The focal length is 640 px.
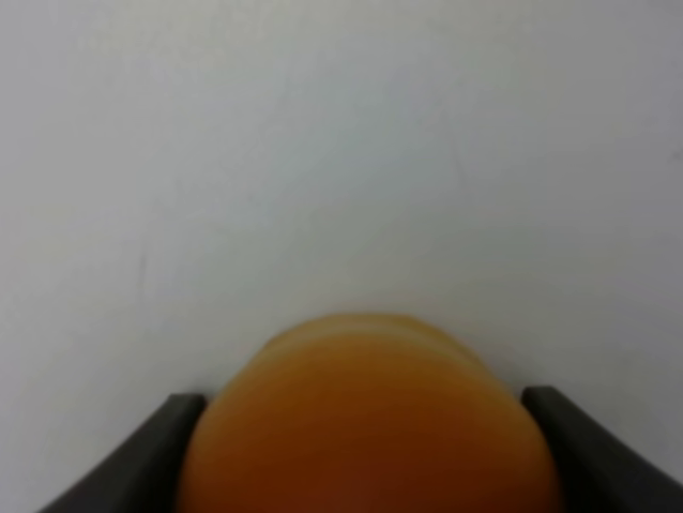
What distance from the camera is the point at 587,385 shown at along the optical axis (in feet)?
0.401

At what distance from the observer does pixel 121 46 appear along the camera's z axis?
109mm

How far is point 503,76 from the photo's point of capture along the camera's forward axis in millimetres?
110

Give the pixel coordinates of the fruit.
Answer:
[367,429]

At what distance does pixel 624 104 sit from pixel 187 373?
91 millimetres

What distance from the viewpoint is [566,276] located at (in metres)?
0.115

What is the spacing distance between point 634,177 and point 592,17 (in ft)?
0.091

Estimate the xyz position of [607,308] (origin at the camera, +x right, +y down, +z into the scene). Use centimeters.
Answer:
(4.8, 0.9, 11.7)

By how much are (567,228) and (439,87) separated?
0.033 m

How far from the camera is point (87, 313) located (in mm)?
120

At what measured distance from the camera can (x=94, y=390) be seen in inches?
4.84

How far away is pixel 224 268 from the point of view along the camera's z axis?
0.118 metres

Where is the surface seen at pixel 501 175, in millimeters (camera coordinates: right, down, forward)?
(27, -14, 111)

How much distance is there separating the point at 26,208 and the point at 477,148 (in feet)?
0.262

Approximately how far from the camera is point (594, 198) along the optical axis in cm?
11.3
